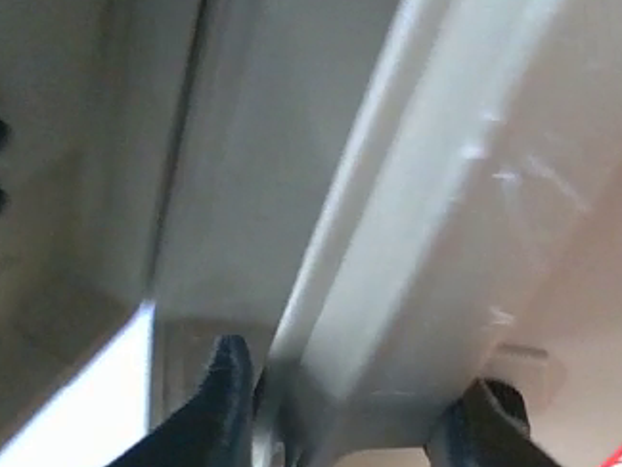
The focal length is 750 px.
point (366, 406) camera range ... 11.7 cm
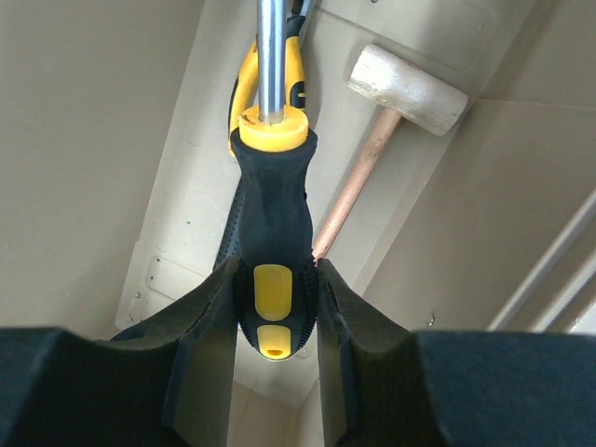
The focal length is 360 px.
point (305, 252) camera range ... 11.8 cm
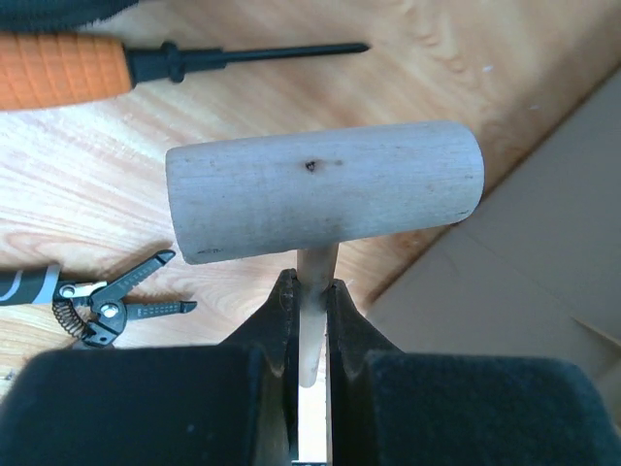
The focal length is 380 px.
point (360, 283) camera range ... 30.7 cm
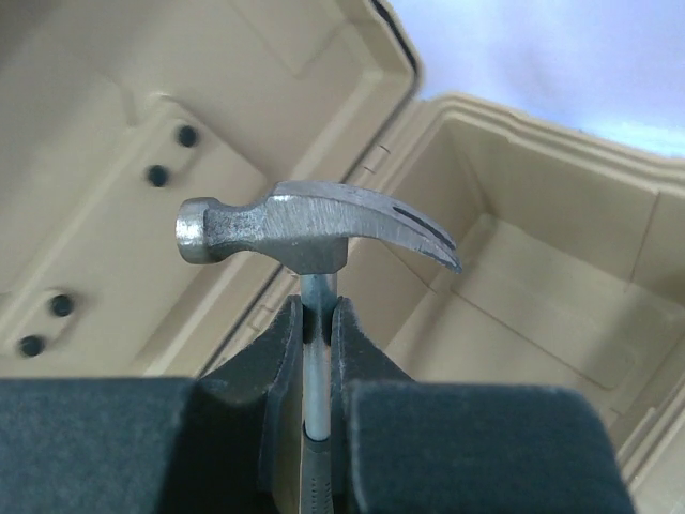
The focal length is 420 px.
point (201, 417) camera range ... 3.9 cm
